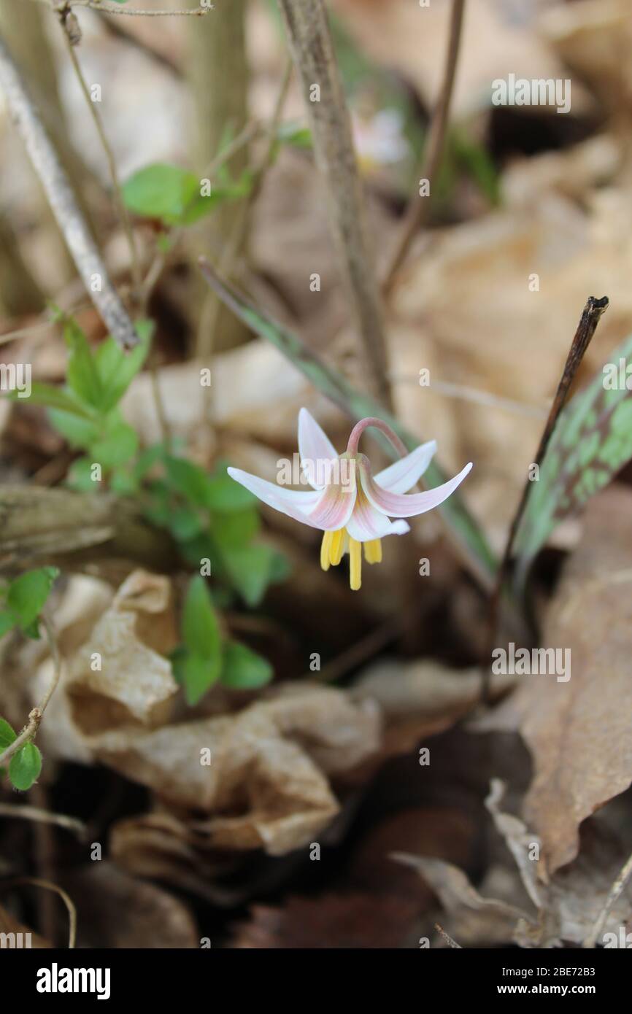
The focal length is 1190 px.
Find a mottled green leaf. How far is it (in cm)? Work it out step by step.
Location: (357, 411)
Opposite edges: (205, 265), (494, 569)
Apparent size = sqrt((494 - 205)^2 + (569 - 265)^2) = 419 px
Real size: about 9.2 cm
Distance from the camera = focal length * real size / apparent size = 1190 * 9.2 / 419 = 26.1 cm
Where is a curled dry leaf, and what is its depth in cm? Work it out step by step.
Location: (171, 756)
Opposite edges: (61, 650), (338, 808)
Apparent size = sqrt((338 - 61)^2 + (808 - 650)^2) = 319 px
Real size: about 7.3 cm
Distance from the camera = focal length * real size / apparent size = 1190 * 7.3 / 319 = 27.2 cm
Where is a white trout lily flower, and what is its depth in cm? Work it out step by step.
Location: (352, 492)
Opposite edges: (228, 473), (447, 496)
Apparent size = sqrt((447 - 228)^2 + (496 - 473)^2) = 220 px
Real size: about 4.2 cm
Distance from the camera = focal length * real size / apparent size = 1190 * 4.2 / 220 = 22.7 cm
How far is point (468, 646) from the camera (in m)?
0.336
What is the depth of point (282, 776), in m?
0.272
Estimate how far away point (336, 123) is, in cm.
25.0
